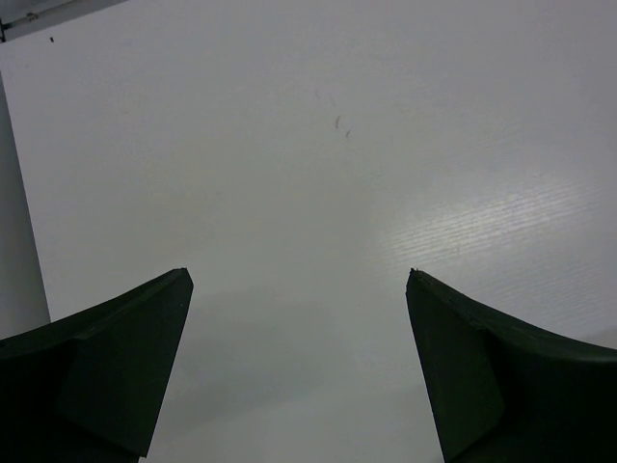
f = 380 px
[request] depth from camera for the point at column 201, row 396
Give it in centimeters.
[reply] 37.1 cm
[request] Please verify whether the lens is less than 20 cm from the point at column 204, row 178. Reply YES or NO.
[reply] NO
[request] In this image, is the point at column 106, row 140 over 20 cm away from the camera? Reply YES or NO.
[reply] YES
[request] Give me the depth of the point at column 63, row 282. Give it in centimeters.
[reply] 39.4 cm
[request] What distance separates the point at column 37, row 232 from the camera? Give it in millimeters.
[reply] 402 mm
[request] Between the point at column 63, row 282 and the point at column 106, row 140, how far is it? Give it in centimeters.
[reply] 15.8 cm
